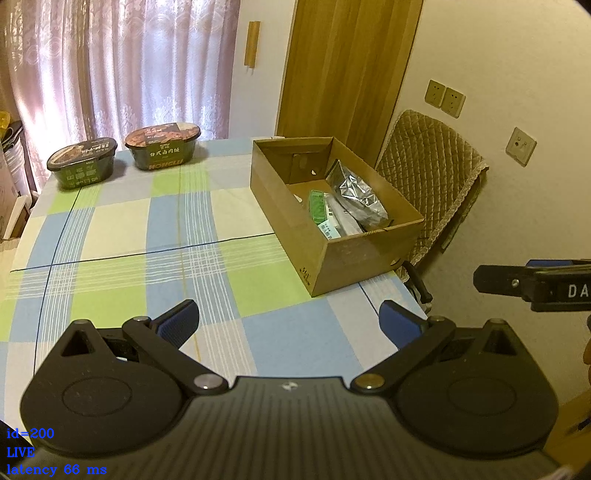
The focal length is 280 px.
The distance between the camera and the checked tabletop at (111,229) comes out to 19 inches.
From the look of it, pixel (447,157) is 30 inches from the camera.
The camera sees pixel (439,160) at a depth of 31 inches.
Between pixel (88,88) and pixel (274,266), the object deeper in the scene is pixel (88,88).
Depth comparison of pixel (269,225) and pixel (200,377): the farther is pixel (269,225).
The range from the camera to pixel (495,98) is 23 inches.
